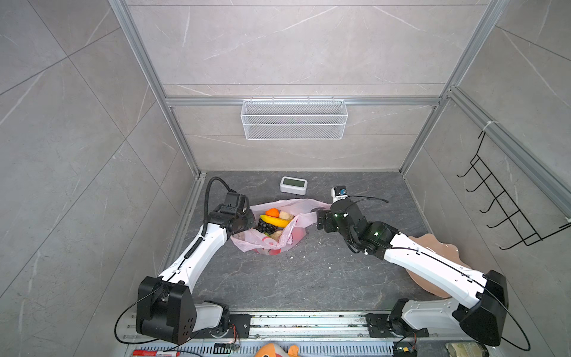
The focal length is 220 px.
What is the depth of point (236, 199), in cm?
65.6
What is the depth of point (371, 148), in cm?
114.8
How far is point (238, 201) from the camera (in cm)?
67.3
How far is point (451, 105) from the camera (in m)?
0.922
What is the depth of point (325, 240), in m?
0.962
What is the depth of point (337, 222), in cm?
58.3
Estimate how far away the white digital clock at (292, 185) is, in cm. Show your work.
Physical size: about 13.9 cm
Edge pixels: (279, 183), (306, 187)
Apparent size = sqrt((306 - 279)^2 + (187 - 183)^2) = 27 px
Distance from the camera = focal length * physical size / apparent size = 220 * 13.9 / 27 = 113.3 cm
